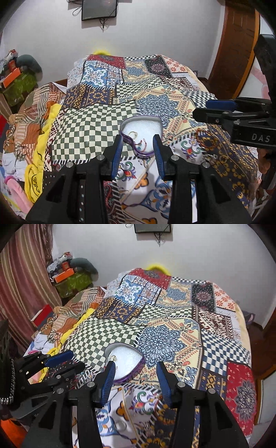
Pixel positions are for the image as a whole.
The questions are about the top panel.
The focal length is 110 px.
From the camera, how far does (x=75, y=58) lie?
1.054m

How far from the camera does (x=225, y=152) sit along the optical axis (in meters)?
0.174

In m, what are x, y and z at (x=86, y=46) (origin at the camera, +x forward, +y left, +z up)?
(1.000, 0.637, 0.795)

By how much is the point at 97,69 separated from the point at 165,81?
33.1 cm

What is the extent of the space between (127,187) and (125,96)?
1.024 ft

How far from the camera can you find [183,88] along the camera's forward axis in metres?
0.435

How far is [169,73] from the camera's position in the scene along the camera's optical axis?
2.054ft

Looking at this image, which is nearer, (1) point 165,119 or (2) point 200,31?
(1) point 165,119

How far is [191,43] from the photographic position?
1310mm

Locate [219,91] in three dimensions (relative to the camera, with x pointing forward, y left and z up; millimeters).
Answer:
(1560, -1539, 371)

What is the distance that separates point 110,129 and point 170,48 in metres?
1.544

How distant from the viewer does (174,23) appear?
1.032 meters

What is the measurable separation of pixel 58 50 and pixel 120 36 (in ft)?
2.672

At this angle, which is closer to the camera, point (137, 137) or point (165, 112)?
point (137, 137)

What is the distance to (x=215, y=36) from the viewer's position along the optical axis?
1.224 metres

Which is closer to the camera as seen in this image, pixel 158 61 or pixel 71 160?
pixel 71 160

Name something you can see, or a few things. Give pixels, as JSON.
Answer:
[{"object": "reddish bangle", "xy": [205, 138]}]

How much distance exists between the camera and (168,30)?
3.641ft
